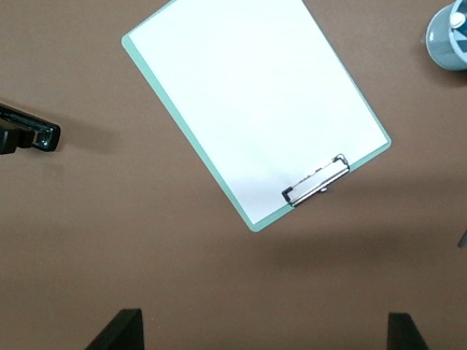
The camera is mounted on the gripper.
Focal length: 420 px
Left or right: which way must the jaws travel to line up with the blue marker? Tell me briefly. From what I can see, right.
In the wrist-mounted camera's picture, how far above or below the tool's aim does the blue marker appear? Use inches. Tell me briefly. 6.9 in up relative to the gripper axis.
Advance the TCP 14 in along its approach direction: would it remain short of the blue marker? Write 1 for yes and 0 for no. 0
